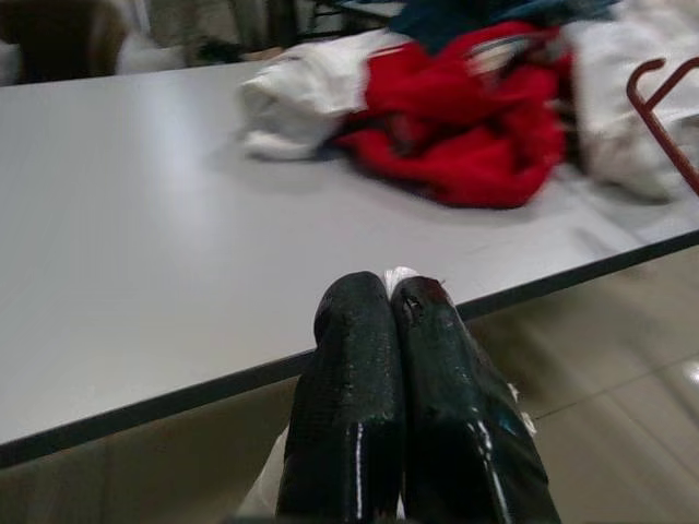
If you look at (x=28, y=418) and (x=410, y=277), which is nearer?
(x=410, y=277)

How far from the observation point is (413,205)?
0.35m

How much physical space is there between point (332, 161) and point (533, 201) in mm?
186

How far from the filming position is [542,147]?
0.36 metres

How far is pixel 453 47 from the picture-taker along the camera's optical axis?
39.8 cm

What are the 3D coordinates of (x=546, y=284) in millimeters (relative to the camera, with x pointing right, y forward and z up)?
(129, 289, -13)

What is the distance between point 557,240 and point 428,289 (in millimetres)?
266

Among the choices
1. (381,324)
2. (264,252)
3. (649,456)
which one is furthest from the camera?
(649,456)

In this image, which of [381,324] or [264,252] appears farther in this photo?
[264,252]

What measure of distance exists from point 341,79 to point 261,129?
0.328ft

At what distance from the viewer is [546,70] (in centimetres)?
39.8

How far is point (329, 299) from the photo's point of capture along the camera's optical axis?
85mm

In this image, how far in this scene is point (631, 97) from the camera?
13.10 inches

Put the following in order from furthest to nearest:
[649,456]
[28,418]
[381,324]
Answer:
[649,456]
[28,418]
[381,324]

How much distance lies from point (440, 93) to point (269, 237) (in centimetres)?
18.9

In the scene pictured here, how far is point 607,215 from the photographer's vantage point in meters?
0.34

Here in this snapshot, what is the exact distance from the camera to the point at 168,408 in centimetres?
22.1

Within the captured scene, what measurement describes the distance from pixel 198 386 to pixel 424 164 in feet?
0.79

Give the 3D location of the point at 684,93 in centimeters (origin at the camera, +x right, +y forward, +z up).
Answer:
(28.4, 37.1, 14.7)

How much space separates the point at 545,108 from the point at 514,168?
0.218ft

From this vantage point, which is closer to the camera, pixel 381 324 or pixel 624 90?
pixel 381 324

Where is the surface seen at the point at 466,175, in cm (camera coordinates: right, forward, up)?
(8.9, 34.0, 7.0)

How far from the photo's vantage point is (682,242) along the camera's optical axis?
1.036 feet
